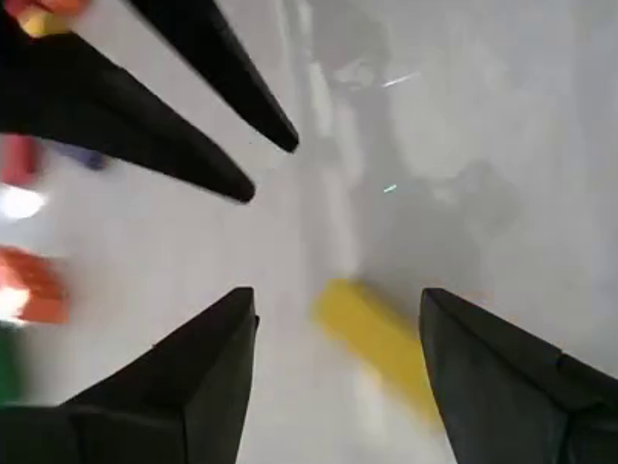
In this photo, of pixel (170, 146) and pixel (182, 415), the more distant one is pixel (170, 146).
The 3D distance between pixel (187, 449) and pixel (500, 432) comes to 4.5 cm.
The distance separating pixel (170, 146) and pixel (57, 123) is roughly 2.7 cm.
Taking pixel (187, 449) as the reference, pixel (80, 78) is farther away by 5.7 cm.
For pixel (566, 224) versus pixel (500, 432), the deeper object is pixel (566, 224).
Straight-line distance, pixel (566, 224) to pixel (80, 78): 18.4 cm.
